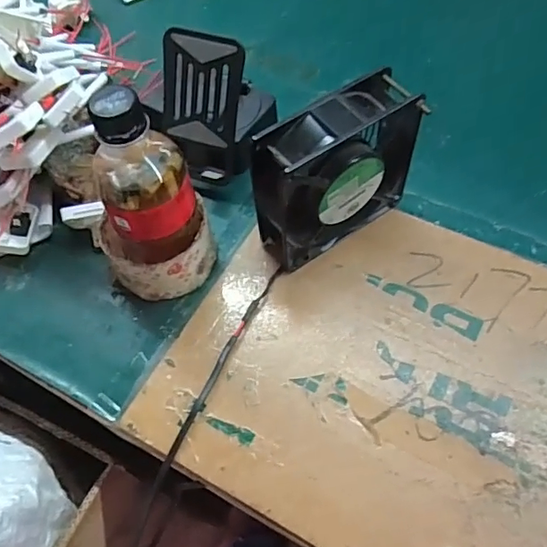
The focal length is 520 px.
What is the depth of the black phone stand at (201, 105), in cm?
44.1
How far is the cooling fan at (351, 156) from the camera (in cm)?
38.8
